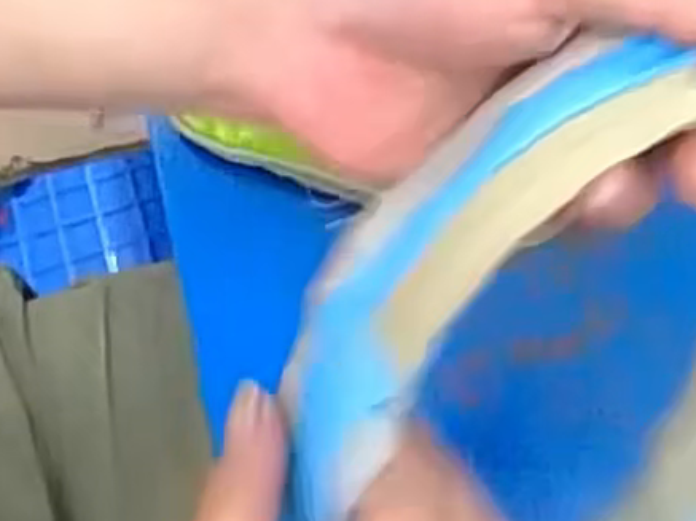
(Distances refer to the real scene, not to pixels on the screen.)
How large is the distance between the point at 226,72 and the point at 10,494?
261 millimetres

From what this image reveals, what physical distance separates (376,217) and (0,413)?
26.2cm

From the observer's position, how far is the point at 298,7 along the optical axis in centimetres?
27.0

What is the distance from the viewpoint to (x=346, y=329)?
0.284 metres

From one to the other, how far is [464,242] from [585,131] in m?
0.039

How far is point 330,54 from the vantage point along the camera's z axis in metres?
0.273

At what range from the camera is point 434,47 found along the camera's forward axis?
26.6cm

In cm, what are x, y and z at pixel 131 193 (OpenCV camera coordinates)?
(-16.5, -5.2, 86.2)

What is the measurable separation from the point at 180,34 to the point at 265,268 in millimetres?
210

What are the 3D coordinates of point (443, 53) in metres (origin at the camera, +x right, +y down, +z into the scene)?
(0.023, -0.051, 0.267)

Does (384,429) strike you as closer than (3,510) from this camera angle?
Yes

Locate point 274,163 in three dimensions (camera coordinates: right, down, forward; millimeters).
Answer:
(-32, -43, 485)

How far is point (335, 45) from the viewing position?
272 millimetres

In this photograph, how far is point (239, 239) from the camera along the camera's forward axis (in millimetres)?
487

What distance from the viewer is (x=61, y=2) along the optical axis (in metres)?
0.295

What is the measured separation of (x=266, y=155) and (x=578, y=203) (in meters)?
0.257

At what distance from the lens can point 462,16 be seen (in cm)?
25.8

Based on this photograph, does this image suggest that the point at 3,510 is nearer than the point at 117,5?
No

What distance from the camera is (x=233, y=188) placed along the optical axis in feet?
1.601
